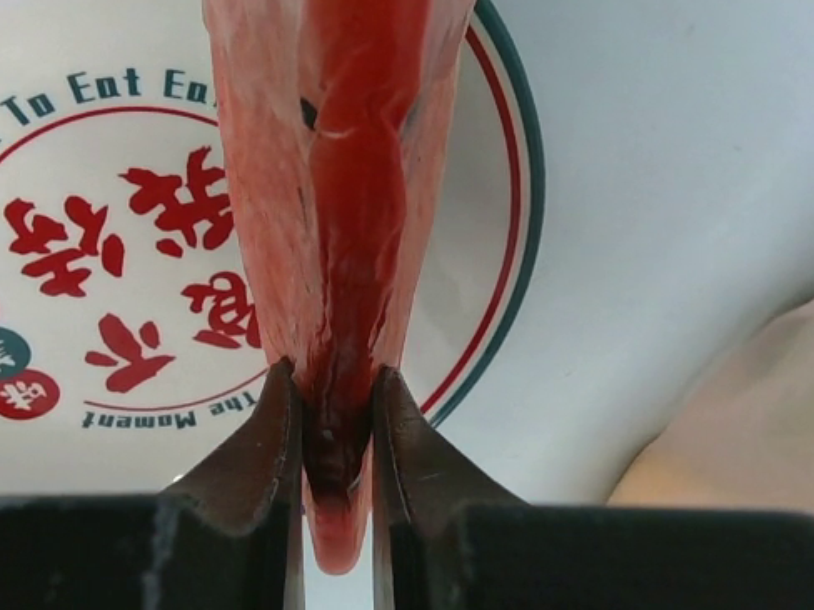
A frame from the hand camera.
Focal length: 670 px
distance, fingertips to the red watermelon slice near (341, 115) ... 7.1 cm
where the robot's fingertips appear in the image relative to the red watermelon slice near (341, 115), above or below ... below
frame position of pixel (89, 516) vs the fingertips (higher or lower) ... lower
